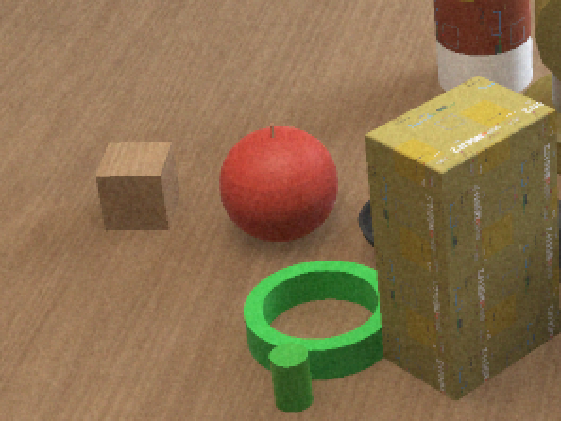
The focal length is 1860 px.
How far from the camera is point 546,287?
3.852 feet

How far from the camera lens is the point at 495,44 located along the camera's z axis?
144.0 centimetres

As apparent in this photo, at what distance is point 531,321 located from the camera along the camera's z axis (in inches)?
46.33

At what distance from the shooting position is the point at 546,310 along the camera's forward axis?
1.183 m

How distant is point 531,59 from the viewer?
1484mm

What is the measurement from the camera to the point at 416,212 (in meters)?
1.101

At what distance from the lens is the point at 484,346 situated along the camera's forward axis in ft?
3.784

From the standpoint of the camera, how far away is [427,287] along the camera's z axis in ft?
3.694

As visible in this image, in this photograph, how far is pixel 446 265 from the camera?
1.100m
